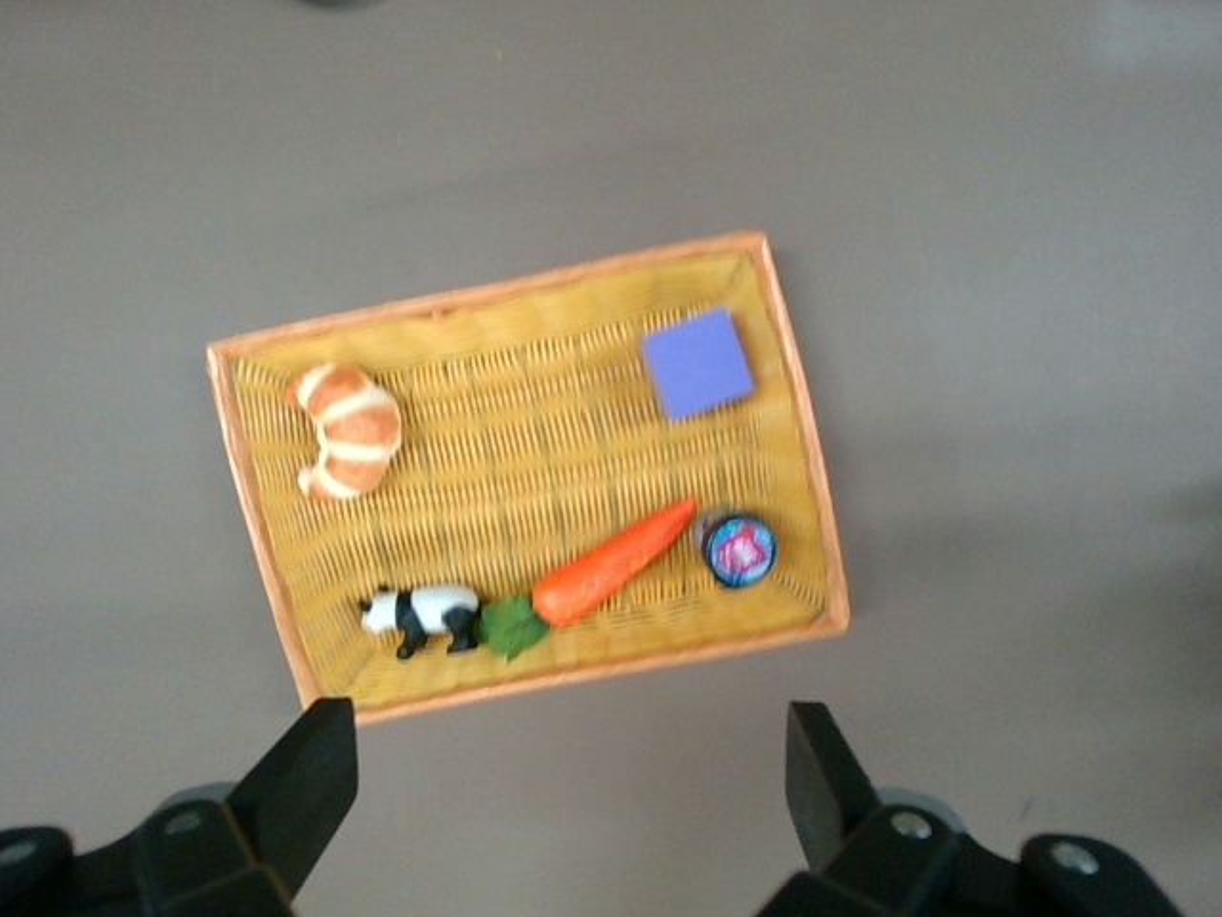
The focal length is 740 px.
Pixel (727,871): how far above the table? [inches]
0.0
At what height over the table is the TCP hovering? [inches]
16.2
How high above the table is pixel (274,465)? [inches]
1.6
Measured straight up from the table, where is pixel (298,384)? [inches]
1.5
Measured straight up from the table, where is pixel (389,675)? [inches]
1.2
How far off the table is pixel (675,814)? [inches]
0.0
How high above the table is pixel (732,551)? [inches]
3.4
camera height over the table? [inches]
22.5
